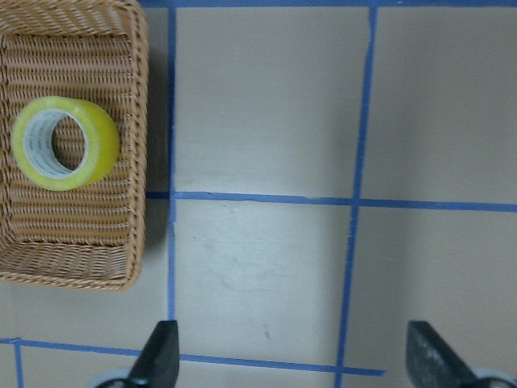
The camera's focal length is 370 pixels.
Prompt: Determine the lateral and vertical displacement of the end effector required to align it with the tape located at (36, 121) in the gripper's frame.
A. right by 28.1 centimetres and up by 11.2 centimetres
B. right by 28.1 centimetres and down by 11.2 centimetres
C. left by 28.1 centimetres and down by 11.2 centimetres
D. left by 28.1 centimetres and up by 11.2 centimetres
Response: D. left by 28.1 centimetres and up by 11.2 centimetres

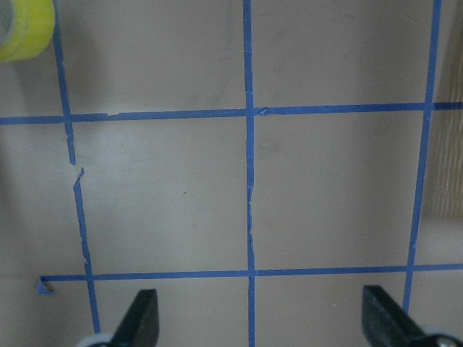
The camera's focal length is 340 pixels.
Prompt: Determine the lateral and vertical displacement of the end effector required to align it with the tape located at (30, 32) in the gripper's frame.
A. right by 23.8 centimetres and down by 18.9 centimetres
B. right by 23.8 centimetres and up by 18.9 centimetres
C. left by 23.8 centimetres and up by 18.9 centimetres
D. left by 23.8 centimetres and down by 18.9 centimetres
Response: C. left by 23.8 centimetres and up by 18.9 centimetres

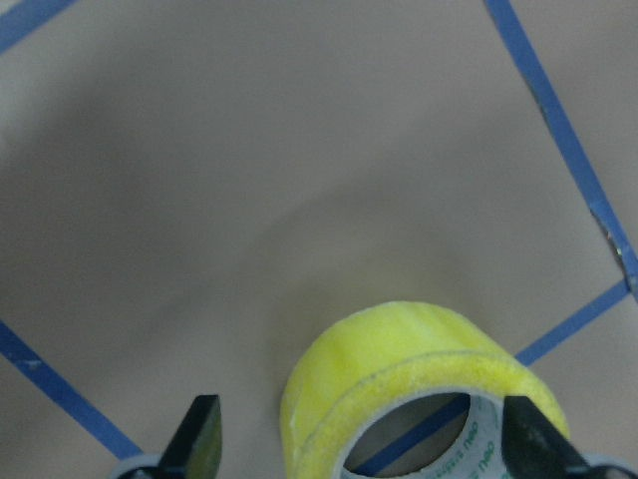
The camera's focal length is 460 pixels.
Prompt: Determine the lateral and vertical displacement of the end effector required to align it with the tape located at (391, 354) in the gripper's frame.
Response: Right by 1.3 centimetres and up by 1.4 centimetres.

